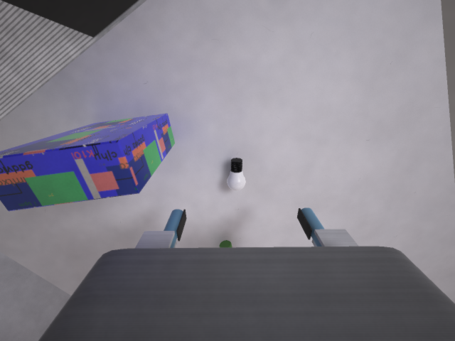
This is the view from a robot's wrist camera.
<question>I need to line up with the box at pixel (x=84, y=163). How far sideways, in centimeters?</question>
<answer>left 8.0 centimeters</answer>
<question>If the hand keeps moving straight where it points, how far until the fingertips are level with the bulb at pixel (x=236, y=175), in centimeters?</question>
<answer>4.1 centimeters</answer>
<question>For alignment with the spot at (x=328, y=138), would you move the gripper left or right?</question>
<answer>right</answer>
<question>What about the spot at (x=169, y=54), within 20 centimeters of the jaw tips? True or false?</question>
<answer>true</answer>
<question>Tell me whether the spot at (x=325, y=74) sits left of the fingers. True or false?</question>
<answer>false</answer>
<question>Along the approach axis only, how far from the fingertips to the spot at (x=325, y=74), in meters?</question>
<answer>0.064 meters</answer>
